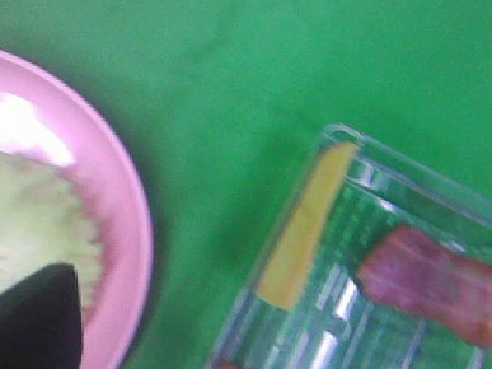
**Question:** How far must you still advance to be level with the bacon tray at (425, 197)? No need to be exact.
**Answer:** 9 in

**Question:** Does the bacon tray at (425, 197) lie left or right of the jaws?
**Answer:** right

